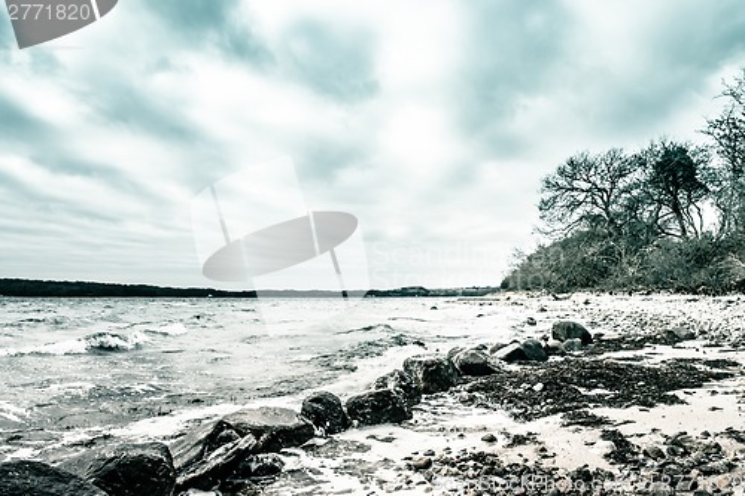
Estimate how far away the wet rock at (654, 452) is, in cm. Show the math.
Edges: (643, 448), (665, 458)
Real size ≈ 15.6 cm
Size in the image = √((665 - 643)² + (458 - 448)²) = 24 px
Focal length ≈ 440 px
Distance from the camera = focal length · real size / size in the image = 440 · 15.6 / 24 = 286.0 cm
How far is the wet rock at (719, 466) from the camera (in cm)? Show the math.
Edges: (699, 471), (735, 465)
Real size ≈ 21.2 cm
Size in the image = √((735 - 699)² + (471 - 465)²) = 36 px
Distance from the camera = focal length · real size / size in the image = 440 · 21.2 / 36 = 259.1 cm
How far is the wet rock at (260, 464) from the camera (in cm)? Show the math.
Edges: (235, 469), (284, 465)
Real size ≈ 37.8 cm
Size in the image = √((284 - 235)² + (469 - 465)²) = 49 px
Distance from the camera = focal length · real size / size in the image = 440 · 37.8 / 49 = 339.4 cm
